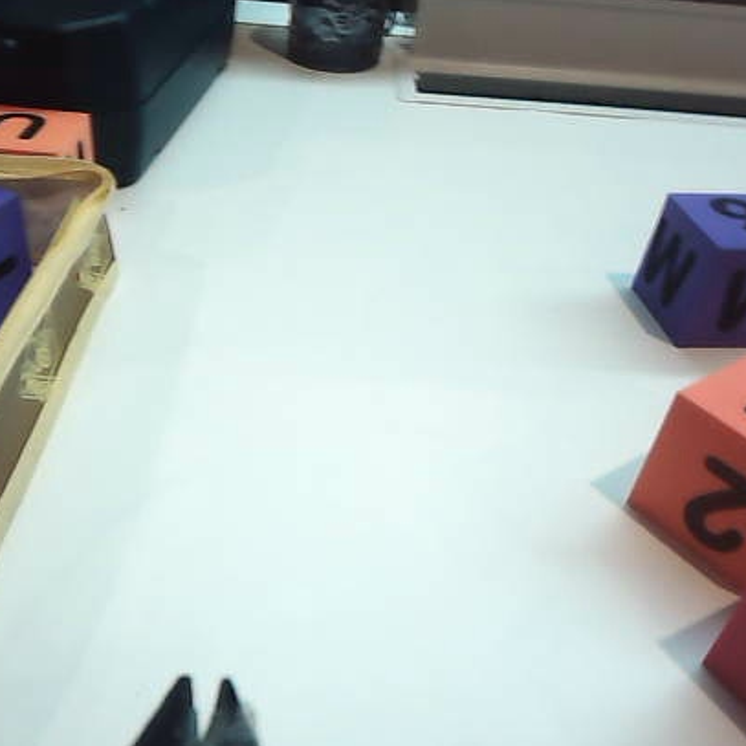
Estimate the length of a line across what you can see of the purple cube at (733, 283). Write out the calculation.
Real size ~ 6.6 cm
Edges: (733, 195), (733, 345)
Apparent size = 345 - 195 = 150 px
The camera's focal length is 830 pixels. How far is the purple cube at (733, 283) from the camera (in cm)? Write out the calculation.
Distance from the camera = focal length * real size / apparent size = 830 * 6.6 / 150 = 36.5 cm
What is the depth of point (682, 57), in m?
0.656
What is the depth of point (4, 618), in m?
0.240
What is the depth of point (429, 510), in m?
0.282
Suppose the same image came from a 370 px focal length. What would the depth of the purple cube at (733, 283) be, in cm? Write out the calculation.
Distance from the camera = focal length * real size / apparent size = 370 * 6.6 / 150 = 16.3 cm
